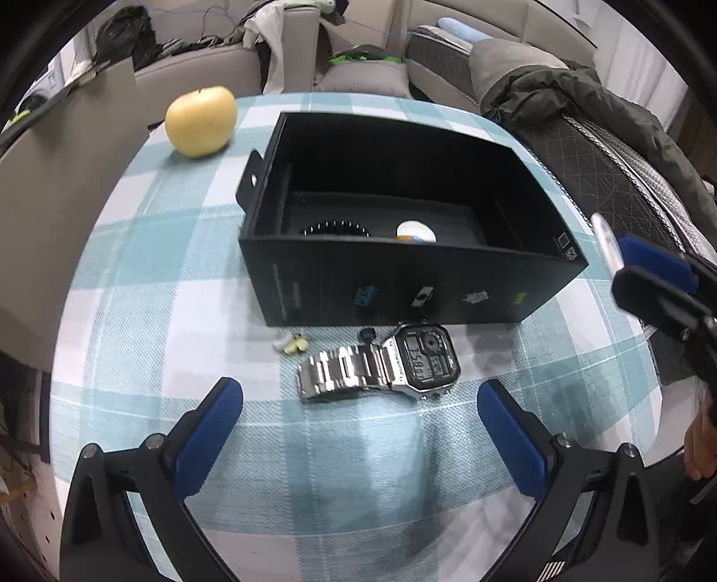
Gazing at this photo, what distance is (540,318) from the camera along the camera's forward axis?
18.1 centimetres

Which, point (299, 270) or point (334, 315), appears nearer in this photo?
point (299, 270)

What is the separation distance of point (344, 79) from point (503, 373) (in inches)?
55.44

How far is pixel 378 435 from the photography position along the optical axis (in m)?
0.129

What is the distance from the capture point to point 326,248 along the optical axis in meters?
0.095

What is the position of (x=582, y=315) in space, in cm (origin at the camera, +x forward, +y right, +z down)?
(19.2, 20.6, 0.9)

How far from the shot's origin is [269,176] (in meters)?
0.111

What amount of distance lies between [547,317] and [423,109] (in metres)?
0.367

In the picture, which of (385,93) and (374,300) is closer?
(374,300)

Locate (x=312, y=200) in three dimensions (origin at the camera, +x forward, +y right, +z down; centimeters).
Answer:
(19.9, -3.5, -8.1)

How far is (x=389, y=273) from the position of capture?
11.2 cm

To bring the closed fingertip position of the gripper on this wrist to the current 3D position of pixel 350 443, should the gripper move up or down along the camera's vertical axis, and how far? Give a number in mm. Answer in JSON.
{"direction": "down", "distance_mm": 34}

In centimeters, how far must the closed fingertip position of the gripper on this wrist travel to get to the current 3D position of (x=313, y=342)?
3.3

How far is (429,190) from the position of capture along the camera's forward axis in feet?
0.684

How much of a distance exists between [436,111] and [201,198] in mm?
383

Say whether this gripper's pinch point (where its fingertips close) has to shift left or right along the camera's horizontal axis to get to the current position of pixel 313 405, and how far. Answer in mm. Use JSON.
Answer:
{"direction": "left", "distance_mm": 22}

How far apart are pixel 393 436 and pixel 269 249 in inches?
4.21

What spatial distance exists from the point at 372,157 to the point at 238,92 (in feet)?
3.920

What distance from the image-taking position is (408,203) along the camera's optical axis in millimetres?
213

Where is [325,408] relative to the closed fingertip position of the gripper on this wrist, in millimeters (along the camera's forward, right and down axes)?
(2, -17, 17)

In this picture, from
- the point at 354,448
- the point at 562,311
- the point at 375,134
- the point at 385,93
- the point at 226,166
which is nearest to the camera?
the point at 354,448

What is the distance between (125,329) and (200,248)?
0.077 metres

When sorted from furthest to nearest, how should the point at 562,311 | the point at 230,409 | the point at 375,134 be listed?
the point at 562,311, the point at 375,134, the point at 230,409

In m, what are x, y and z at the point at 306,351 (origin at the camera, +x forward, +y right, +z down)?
(0.145, -0.028, 0.024)

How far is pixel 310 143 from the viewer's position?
0.535ft

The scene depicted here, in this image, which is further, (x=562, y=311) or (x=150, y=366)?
(x=562, y=311)

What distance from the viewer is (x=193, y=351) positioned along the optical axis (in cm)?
13.4
